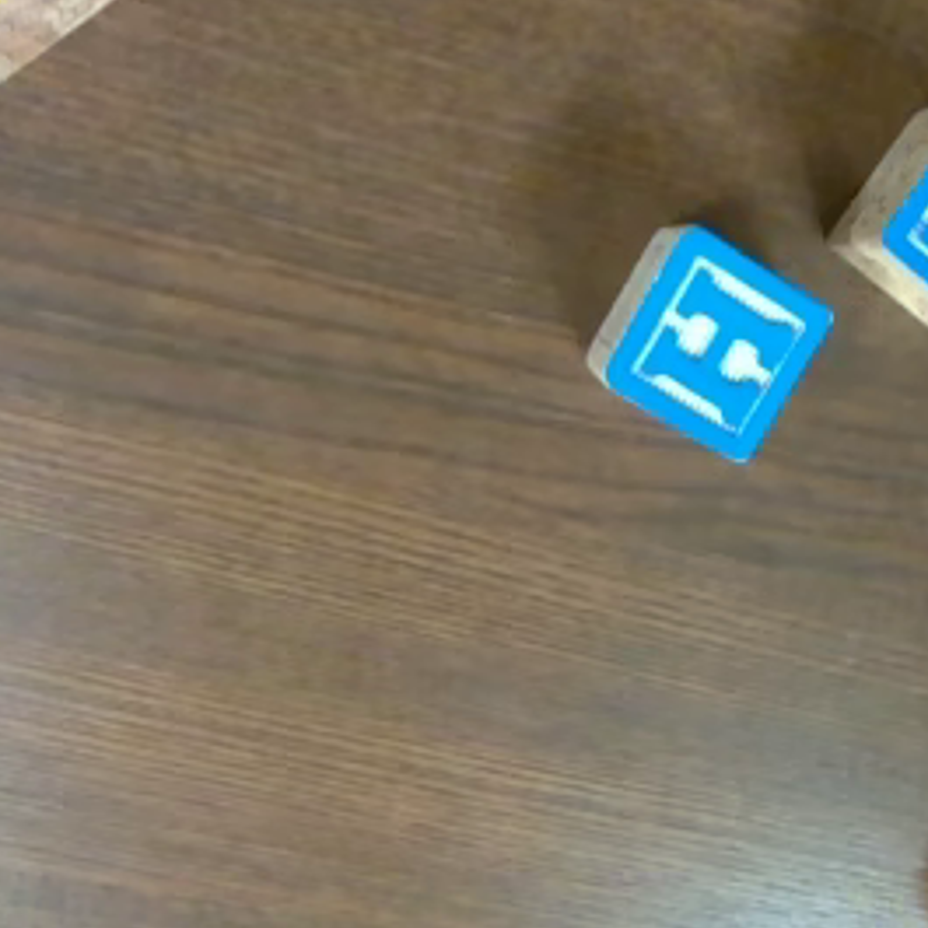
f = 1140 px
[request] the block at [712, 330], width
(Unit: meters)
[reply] 0.033 m
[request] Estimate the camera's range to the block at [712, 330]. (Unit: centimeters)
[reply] 19.3 cm
